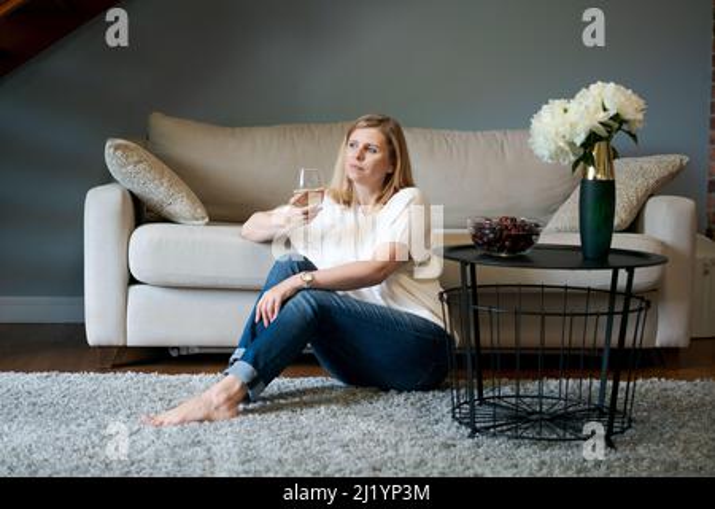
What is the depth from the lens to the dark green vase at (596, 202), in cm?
250.6
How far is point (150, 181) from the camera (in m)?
3.354
